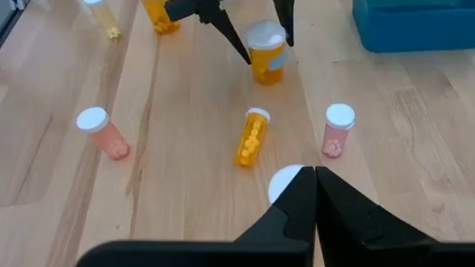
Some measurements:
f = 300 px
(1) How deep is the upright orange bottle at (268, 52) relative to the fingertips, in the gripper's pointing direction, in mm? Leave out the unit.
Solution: 252
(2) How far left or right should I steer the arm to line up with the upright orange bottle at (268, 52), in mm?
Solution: 27 left
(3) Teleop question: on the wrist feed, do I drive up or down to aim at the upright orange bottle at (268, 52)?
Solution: up
